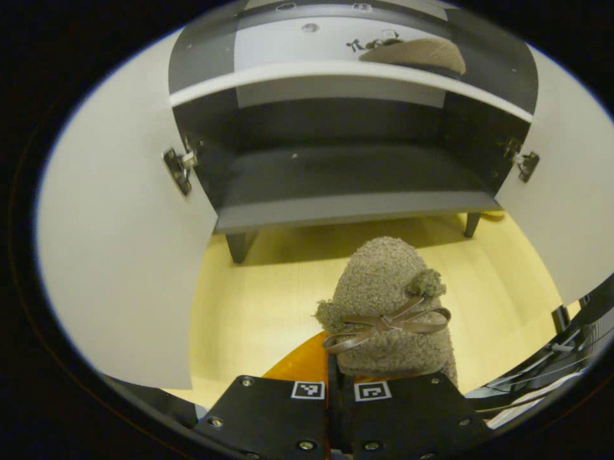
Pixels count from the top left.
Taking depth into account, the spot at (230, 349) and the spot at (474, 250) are 38.6 cm apart.
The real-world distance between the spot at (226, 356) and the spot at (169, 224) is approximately 19.0 cm.
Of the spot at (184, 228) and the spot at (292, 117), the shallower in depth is the spot at (184, 228).
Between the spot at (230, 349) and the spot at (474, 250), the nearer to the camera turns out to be the spot at (230, 349).
